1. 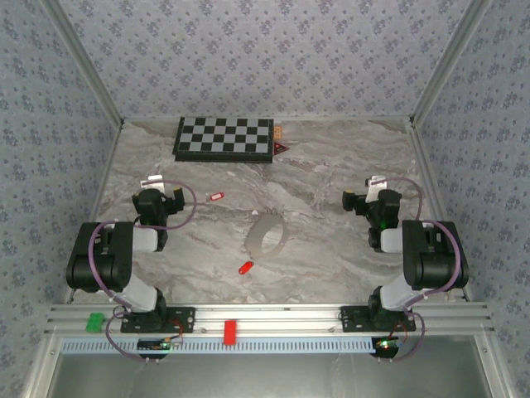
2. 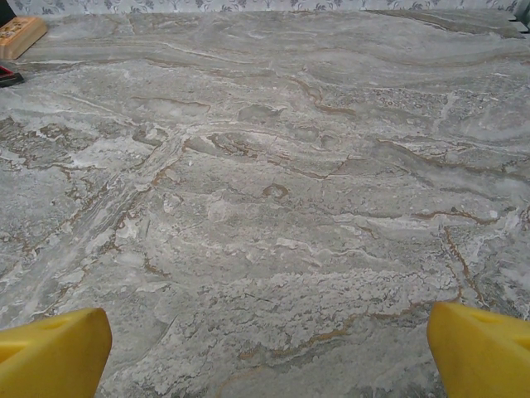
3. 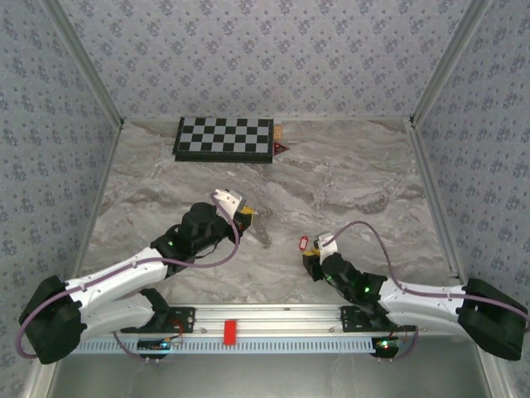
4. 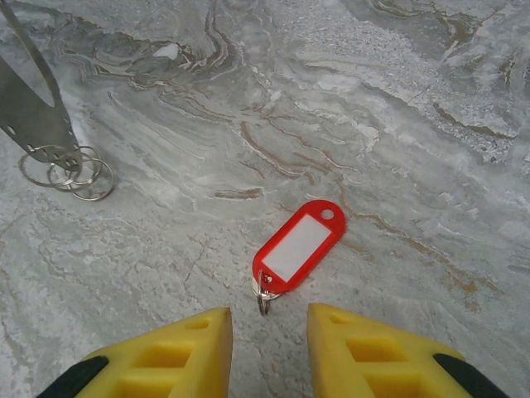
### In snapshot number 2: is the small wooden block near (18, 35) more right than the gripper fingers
No

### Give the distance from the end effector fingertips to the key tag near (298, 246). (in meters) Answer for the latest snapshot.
0.047

